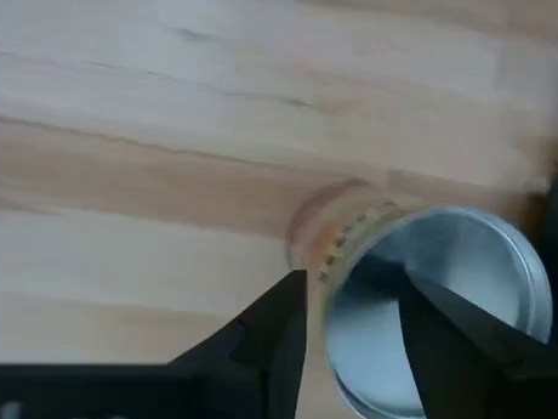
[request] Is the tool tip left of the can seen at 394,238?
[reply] yes
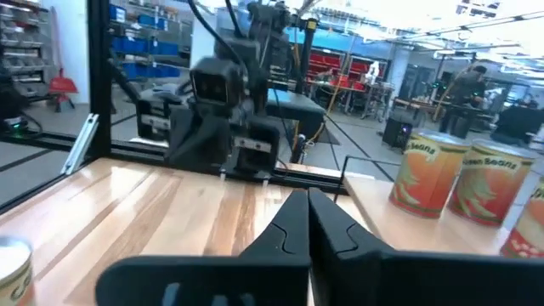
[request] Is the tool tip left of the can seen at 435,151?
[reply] yes
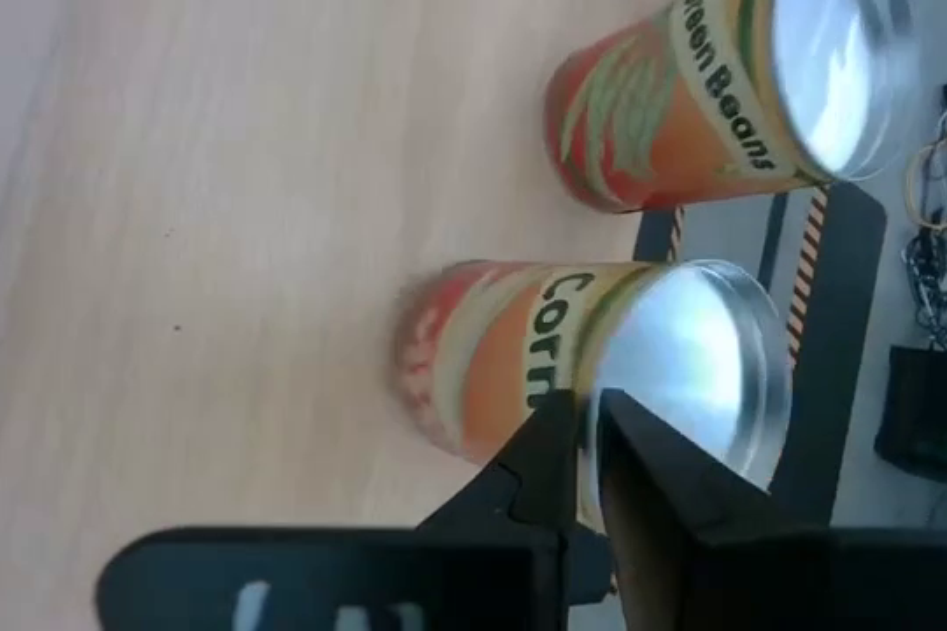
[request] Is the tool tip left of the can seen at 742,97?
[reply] yes
